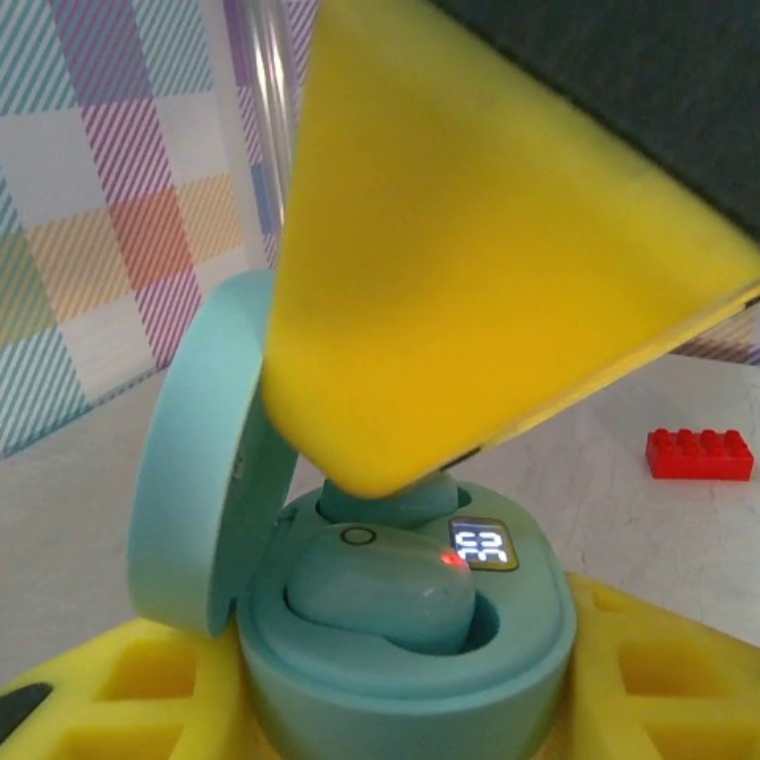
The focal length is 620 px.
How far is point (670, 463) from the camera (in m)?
0.429
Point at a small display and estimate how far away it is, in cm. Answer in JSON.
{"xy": [482, 543], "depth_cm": 7.9}
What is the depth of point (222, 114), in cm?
71.1
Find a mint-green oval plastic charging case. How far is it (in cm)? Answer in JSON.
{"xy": [516, 643], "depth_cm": 6.1}
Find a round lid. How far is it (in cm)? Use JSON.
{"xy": [192, 475], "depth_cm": 5.3}
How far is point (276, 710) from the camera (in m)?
0.060
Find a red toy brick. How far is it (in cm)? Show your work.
Pixel: (699, 453)
Endpoints: (699, 481), (701, 431)
Size in pixels = √((701 - 699)² + (481 - 431)²) = 50 px
Physical size ≈ 3.5 cm
Distance = focal length × physical size / size in pixels = 620 × 3.5 / 50 = 43.4 cm
